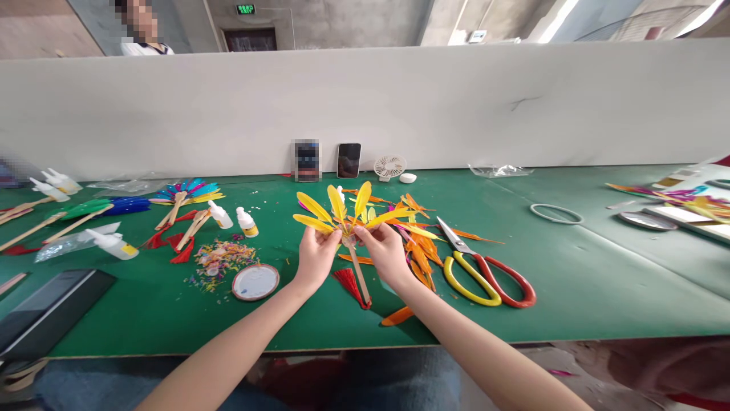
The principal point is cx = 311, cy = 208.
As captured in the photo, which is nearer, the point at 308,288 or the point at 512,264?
the point at 308,288

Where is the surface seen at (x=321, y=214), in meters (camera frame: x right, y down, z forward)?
(0.016, 0.014, 0.302)

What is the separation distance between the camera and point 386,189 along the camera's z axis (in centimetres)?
58.3

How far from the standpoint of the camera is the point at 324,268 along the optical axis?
0.250m

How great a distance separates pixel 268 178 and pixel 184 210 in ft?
0.979

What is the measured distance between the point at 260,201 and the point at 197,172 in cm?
32.3

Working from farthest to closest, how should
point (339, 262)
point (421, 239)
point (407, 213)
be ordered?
1. point (407, 213)
2. point (421, 239)
3. point (339, 262)

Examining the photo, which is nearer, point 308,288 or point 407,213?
point 308,288

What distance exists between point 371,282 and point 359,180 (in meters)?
0.454

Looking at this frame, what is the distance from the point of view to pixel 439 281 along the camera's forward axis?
305mm

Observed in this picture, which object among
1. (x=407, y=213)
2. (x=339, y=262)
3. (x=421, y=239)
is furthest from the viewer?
(x=407, y=213)

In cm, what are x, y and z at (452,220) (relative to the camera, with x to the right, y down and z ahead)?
(33.8, 4.1, 44.1)

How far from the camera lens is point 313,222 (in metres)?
0.294

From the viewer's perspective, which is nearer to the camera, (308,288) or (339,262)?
(308,288)

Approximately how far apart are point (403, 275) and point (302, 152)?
1.729 feet

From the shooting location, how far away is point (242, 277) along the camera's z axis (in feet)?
1.045

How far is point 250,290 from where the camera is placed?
29.5 centimetres

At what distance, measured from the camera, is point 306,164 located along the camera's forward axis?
613 mm

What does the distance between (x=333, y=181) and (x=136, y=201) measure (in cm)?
61.6

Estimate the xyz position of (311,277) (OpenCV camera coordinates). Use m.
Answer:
(0.000, 0.122, 0.242)

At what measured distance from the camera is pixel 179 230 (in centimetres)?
43.7

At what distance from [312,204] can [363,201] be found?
8.4cm

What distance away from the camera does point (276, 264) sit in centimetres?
34.3
